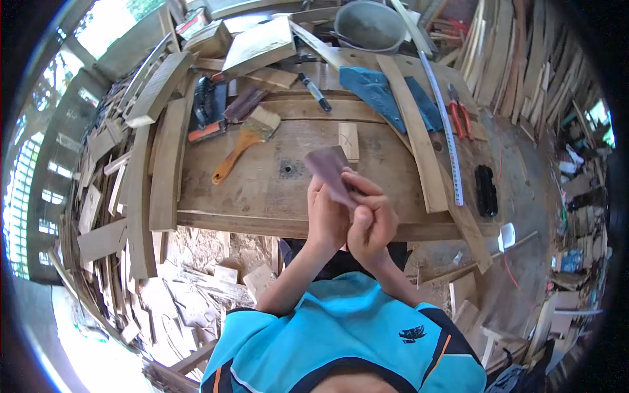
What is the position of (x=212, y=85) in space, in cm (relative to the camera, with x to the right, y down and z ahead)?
(-26.3, -30.0, 42.0)

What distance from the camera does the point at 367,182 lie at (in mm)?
215

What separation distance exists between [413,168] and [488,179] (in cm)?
18.9

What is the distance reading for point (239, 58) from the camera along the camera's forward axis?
381mm

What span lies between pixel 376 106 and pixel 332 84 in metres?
0.124

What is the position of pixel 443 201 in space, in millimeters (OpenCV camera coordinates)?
(230, 1, 299)

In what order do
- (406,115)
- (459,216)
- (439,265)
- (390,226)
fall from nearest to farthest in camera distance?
(390,226) → (459,216) → (406,115) → (439,265)

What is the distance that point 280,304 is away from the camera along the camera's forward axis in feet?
0.941

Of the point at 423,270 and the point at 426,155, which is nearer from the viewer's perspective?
the point at 426,155

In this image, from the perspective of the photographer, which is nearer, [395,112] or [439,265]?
[395,112]

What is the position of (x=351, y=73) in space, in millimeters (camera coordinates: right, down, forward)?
(87, -282, 379)

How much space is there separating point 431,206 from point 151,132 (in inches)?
25.98

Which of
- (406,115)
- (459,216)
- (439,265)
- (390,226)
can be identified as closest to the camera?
(390,226)

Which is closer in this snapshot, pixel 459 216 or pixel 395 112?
pixel 459 216

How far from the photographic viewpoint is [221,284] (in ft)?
3.747

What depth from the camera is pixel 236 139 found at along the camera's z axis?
0.388m

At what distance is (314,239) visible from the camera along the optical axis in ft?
0.784

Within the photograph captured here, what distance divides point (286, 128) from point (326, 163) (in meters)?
0.208

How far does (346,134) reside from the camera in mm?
359

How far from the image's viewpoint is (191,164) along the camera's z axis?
38.7 cm

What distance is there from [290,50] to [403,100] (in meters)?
0.272

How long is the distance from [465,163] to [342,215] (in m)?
0.333

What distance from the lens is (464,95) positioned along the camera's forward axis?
1.247ft
